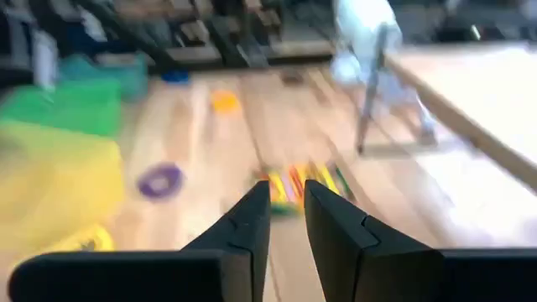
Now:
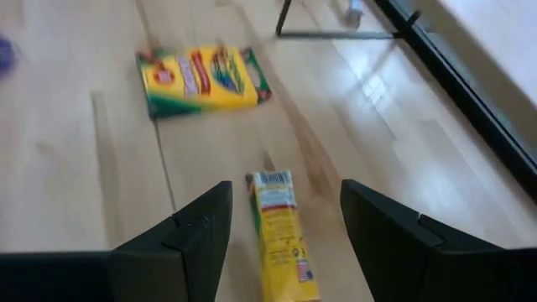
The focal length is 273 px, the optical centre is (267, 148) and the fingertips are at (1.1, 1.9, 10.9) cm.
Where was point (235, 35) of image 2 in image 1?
[322, 154]
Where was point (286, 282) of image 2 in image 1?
out of view
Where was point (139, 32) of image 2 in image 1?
[253, 155]
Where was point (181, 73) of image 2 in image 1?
[282, 183]
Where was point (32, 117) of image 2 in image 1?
[185, 215]
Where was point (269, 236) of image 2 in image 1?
out of view
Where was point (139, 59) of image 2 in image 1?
[253, 174]
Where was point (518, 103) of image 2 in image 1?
out of view
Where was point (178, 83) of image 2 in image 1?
[279, 190]
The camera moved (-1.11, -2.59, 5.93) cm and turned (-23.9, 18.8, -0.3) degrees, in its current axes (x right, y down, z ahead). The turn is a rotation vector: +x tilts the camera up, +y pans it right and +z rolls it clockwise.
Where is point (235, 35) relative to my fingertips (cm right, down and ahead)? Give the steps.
In image 1: (322, 154)
Lens distortion: small
Without the rotation = (322, 154) rotated by (23.9, -18.8, 0.3) degrees = (231, 34)
Shift in x = 231 − 235 = -4 px, too small to triangulate
Depth by eye ≈ 30.9 cm
Right of the camera = (x − centre x) × depth / focal length = (235 − 267) × 30.9 / 273 = -3.6 cm
Down from the camera = (y − centre y) × depth / focal length = (35 − 148) × 30.9 / 273 = -12.8 cm
From the fingertips = (right, down, depth) − fingertips = (-3.6, -12.8, 30.9) − (1.1, 1.9, 10.9) = (-4.7, -14.7, 20.0) cm
Would closing now pinch that exact spot? no
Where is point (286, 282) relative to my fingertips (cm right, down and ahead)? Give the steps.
In image 1: out of view, so can't triangulate
Depth by eye ≈ 17.4 cm
Right of the camera = (x − centre x) × depth / focal length = (286 − 267) × 17.4 / 273 = 1.2 cm
Down from the camera = (y − centre y) × depth / focal length = (282 − 148) × 17.4 / 273 = 8.5 cm
From the fingertips = (right, down, depth) − fingertips = (1.2, 8.5, 17.4) − (1.1, 1.9, 10.9) = (0.1, 6.6, 6.5) cm
Would closing now pinch that exact spot? no
